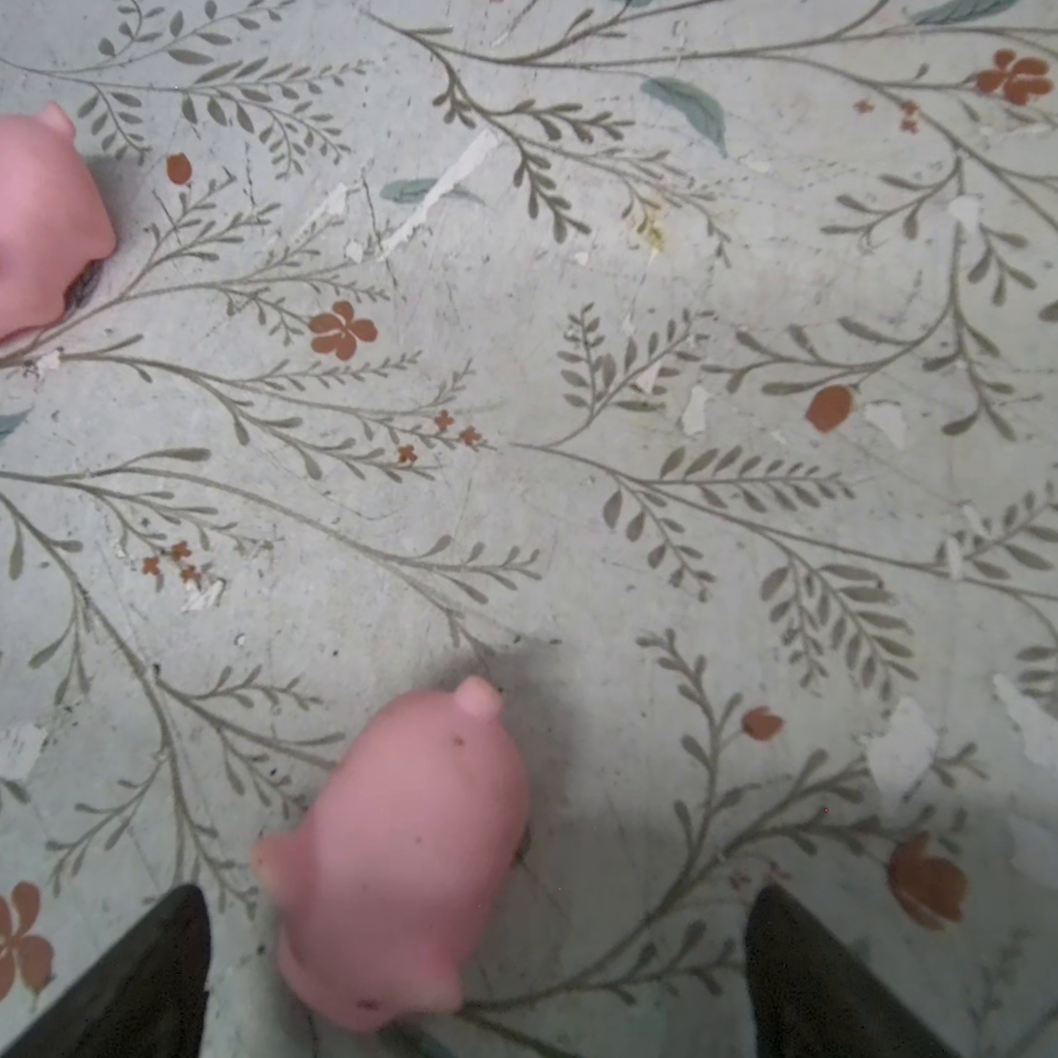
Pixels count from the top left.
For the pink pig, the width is 1.5 inches.
